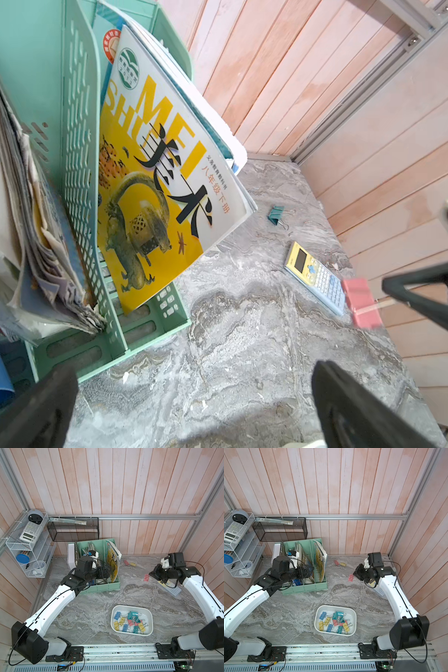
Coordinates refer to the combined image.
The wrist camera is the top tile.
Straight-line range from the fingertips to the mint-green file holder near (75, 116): 24.7 cm.
